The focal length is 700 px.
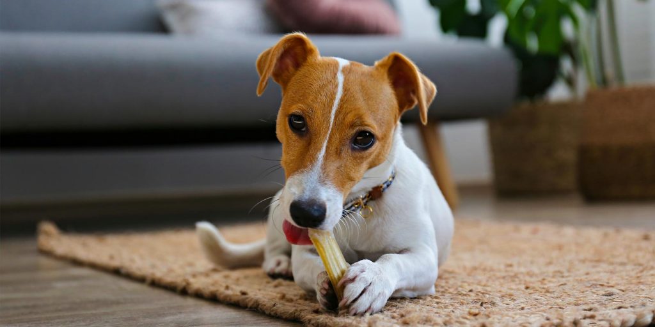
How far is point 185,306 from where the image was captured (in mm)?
1184

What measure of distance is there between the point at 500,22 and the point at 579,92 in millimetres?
826

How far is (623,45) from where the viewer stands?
12.0 ft

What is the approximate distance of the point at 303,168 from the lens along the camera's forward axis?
102cm

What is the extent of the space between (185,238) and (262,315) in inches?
42.6

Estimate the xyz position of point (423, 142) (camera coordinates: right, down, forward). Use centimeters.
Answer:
(39, -8, 284)

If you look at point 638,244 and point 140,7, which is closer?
point 638,244

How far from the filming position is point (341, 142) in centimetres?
105

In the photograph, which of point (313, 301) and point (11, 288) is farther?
point (11, 288)

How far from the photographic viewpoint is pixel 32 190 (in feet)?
11.5

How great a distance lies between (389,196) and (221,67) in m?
1.28

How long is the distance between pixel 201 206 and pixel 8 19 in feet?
3.94

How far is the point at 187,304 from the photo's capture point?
1194 millimetres

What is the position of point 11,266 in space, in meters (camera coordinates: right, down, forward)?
(-0.76, 0.25, 1.69)

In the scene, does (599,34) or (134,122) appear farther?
(599,34)

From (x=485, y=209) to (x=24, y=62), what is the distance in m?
1.78

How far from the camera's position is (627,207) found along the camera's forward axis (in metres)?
2.59

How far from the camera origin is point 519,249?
1710 millimetres

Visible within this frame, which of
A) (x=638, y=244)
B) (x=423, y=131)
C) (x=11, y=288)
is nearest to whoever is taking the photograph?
(x=11, y=288)

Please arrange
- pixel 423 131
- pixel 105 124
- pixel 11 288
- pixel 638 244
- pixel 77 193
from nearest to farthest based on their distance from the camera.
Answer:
1. pixel 11 288
2. pixel 638 244
3. pixel 105 124
4. pixel 423 131
5. pixel 77 193

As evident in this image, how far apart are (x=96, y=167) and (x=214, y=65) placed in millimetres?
1607

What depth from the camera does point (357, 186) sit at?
1130mm

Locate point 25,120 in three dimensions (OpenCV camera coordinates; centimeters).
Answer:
(-91, -13, 212)
